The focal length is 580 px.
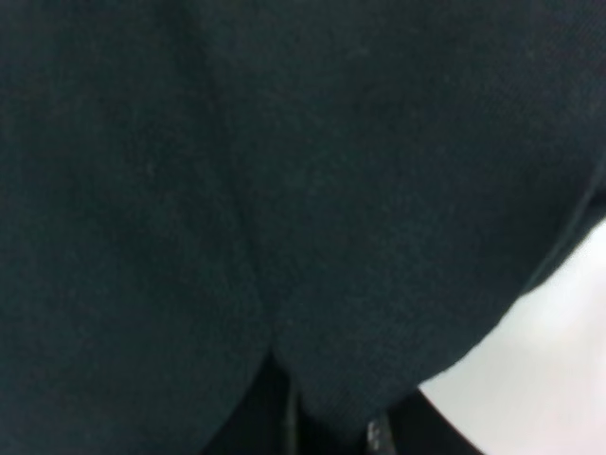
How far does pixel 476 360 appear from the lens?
0.207 m

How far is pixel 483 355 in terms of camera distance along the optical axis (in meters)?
0.207

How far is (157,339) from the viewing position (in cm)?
16.8
